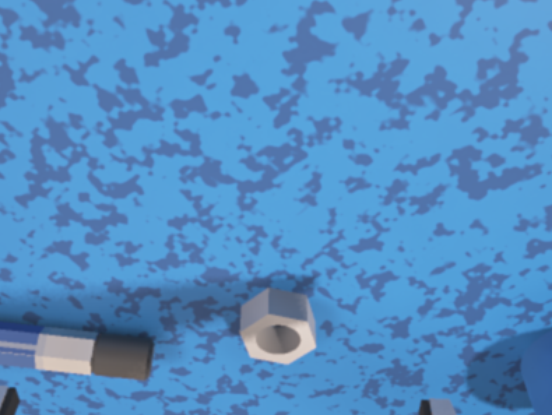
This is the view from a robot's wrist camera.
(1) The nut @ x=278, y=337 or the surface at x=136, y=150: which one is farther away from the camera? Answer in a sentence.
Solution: It's the nut @ x=278, y=337.
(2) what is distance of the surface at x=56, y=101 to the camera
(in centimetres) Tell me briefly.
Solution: Depth: 12.7 cm.
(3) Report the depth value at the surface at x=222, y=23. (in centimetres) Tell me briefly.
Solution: Close to 11.7 cm.
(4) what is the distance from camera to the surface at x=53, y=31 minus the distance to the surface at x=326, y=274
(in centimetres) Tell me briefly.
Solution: Around -3.8 cm, I think.
